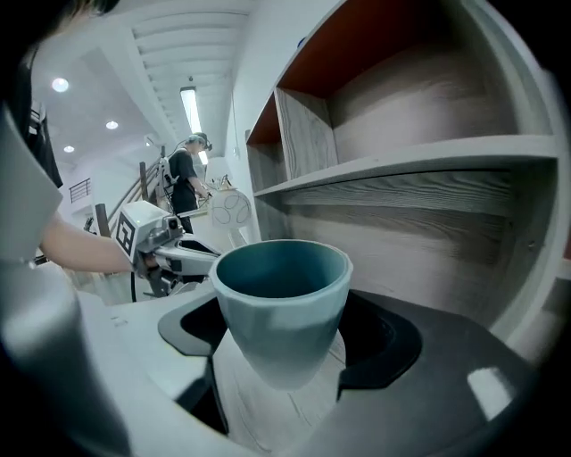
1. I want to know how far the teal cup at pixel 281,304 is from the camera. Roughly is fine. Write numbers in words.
six centimetres
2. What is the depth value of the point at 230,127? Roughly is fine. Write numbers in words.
one hundred fifty-seven centimetres
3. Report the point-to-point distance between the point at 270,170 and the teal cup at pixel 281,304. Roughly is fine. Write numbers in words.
fifty-four centimetres
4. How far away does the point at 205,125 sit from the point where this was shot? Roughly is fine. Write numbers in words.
two hundred nine centimetres
